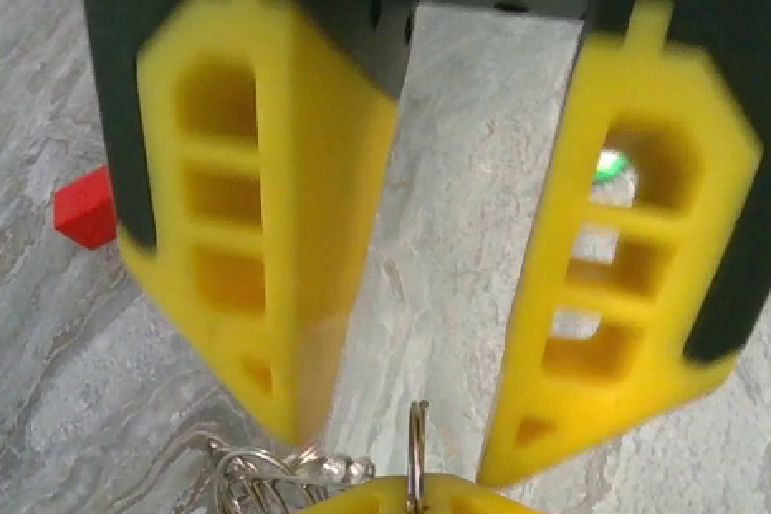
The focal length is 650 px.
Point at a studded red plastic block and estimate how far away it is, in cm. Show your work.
Pixel: (83, 209)
Edge pixels: (79, 179), (88, 246)
Size in pixels = √((88 − 79)² + (246 − 179)²) = 68 px
True size ≈ 4.0 cm
Depth = focal length × true size ÷ size in pixels = 650 × 4.0 ÷ 68 = 38.2 cm
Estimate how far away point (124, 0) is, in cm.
7.1
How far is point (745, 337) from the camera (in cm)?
7.2
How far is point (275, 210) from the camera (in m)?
0.08
